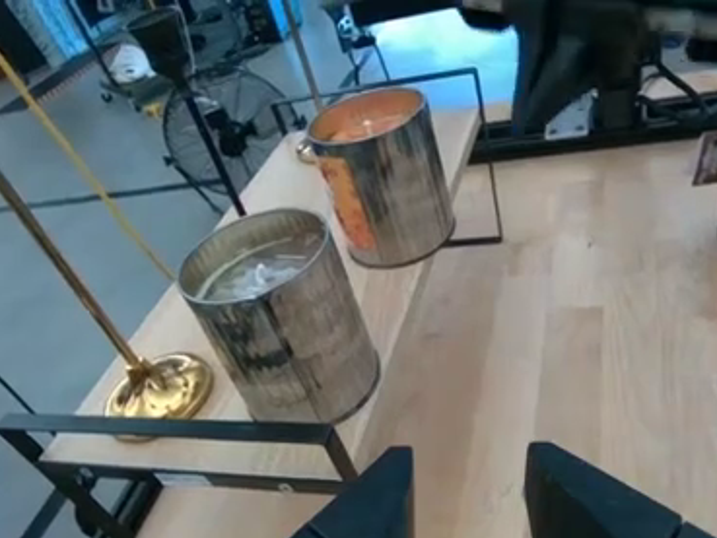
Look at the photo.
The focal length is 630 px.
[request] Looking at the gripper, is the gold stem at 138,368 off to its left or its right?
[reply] For the gold stem at 138,368, it's left.
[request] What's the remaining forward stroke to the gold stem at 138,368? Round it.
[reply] 25 centimetres more.
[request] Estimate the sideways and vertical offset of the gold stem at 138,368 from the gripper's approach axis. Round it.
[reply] Move 17 centimetres left and 8 centimetres down.
